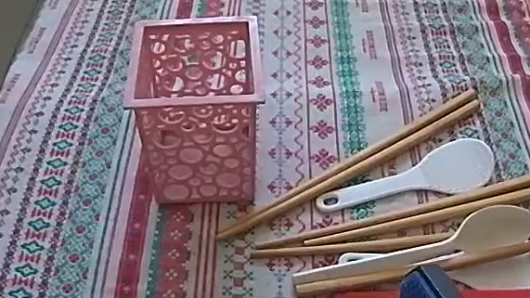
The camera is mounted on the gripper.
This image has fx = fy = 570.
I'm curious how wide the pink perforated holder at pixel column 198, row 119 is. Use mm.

Close to 70 mm.

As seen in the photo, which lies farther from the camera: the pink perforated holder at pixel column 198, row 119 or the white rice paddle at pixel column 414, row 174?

The white rice paddle, I'd say.

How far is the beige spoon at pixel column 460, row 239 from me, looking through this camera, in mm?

It's about 329 mm away.

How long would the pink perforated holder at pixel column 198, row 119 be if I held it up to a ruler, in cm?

I'd say 12.2 cm.

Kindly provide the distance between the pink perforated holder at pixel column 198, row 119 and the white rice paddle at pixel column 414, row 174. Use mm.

Around 170 mm.

